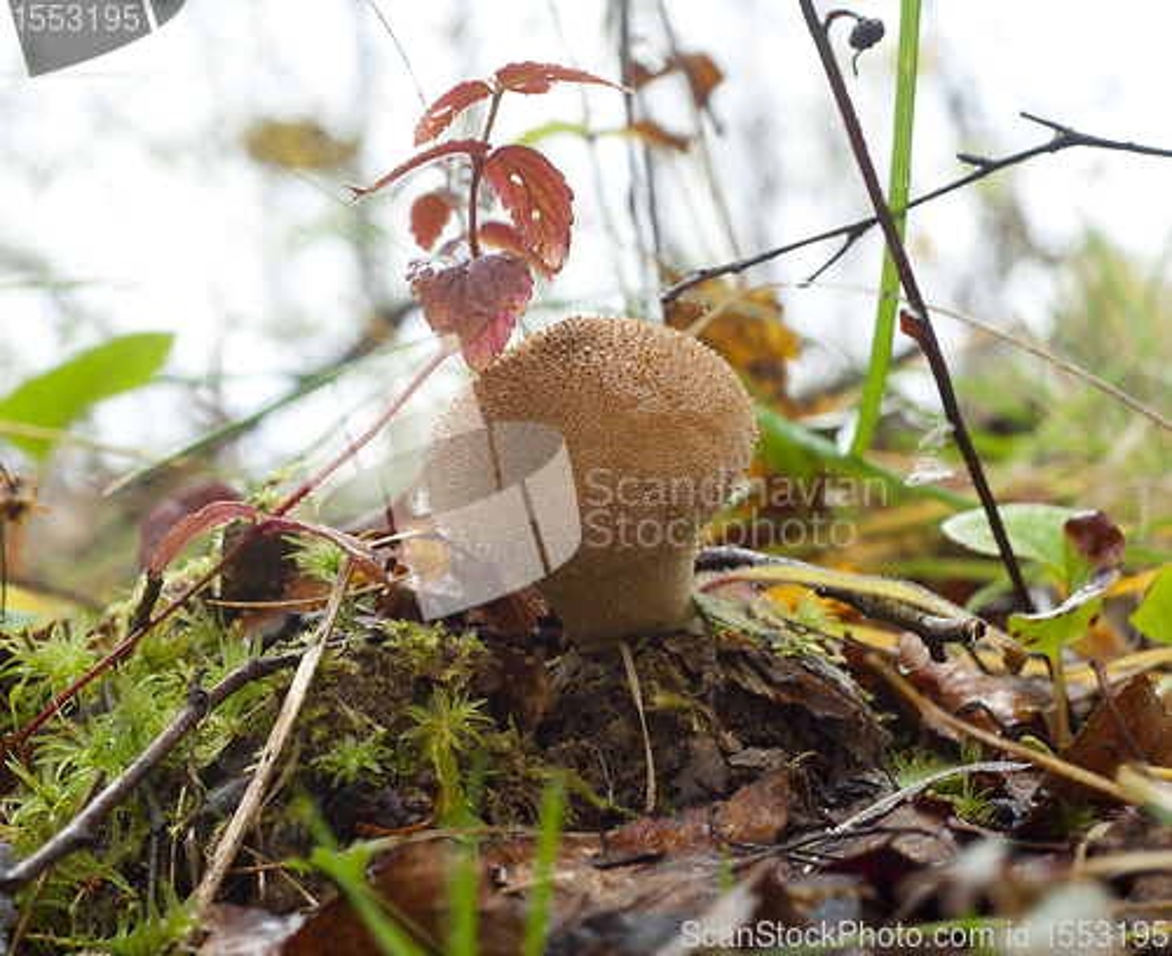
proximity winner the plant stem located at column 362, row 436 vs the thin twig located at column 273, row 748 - the thin twig
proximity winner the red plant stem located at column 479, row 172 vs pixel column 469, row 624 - the red plant stem located at column 479, row 172
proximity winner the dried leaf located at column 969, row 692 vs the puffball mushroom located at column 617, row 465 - the puffball mushroom
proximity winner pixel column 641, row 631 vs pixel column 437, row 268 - pixel column 437, row 268
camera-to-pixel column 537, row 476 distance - 6.0 in
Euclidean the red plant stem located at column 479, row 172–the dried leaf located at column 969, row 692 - 4.9 in
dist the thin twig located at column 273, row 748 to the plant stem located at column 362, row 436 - 2.2 in
